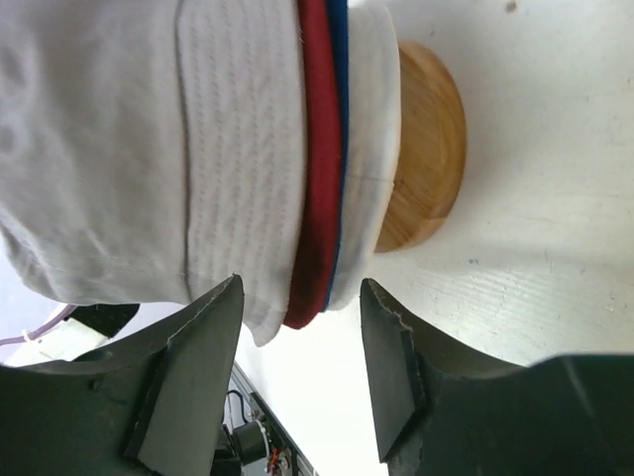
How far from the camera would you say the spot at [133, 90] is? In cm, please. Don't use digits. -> Fifteen centimetres
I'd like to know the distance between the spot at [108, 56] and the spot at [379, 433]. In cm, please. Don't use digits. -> Seventeen centimetres
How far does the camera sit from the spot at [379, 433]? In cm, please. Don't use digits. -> Eleven centimetres
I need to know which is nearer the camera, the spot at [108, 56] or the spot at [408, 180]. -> The spot at [108, 56]
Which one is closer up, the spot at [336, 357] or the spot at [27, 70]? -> The spot at [27, 70]
